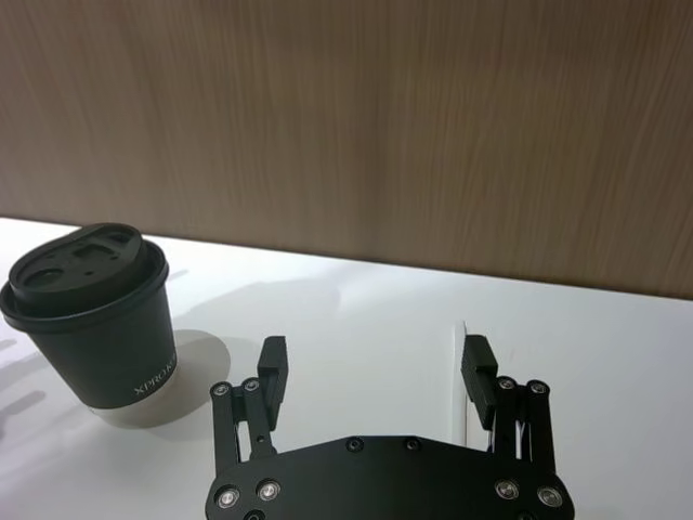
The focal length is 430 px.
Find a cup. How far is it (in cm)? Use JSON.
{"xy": [92, 314], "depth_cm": 22.3}
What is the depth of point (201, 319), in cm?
36.5
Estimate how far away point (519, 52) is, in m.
0.307
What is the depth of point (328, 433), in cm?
26.8
